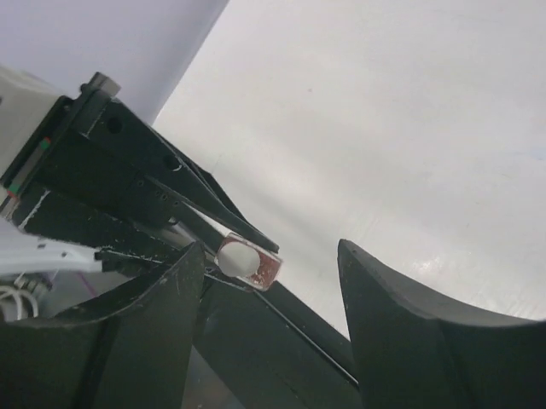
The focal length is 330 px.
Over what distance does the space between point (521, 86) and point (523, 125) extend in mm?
51

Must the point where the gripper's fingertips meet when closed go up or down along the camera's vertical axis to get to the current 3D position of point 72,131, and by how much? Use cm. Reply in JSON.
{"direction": "up", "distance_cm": 5.2}

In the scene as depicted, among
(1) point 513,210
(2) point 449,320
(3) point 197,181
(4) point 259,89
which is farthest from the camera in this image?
(4) point 259,89

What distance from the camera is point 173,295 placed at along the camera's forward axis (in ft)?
0.34

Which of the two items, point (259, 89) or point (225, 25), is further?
point (225, 25)

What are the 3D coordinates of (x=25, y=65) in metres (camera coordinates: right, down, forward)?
(-0.413, -0.239, 0.548)

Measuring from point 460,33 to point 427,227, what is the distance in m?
0.27

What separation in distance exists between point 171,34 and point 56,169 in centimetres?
66.6

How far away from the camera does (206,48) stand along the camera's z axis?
669 millimetres

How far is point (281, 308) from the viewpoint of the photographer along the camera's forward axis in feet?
1.53

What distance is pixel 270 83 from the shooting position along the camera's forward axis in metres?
0.57

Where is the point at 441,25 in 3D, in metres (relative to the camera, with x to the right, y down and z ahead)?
(0.231, -0.254, 0.455)

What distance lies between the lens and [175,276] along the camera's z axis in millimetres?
104

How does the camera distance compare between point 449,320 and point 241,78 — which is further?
point 241,78

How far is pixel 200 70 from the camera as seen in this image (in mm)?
661

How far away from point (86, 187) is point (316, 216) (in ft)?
1.14

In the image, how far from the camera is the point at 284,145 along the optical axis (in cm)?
52.7

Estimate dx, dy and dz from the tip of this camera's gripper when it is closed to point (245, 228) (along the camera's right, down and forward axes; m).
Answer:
(-0.015, -0.006, 0.042)

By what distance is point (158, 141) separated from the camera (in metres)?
0.16

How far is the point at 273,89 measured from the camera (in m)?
0.56

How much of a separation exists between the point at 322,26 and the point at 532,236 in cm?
43.2

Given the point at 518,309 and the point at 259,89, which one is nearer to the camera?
the point at 518,309

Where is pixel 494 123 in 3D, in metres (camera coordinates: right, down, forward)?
(0.266, -0.103, 0.397)

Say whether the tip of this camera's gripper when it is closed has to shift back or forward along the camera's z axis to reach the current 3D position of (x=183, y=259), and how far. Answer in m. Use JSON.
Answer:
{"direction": "back", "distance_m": 0.034}

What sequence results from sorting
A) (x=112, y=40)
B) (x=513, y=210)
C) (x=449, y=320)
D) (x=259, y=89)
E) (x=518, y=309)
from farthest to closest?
(x=112, y=40) → (x=259, y=89) → (x=513, y=210) → (x=518, y=309) → (x=449, y=320)

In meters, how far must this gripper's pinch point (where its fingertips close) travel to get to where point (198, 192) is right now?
0.06

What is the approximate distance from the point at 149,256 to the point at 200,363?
38.8cm
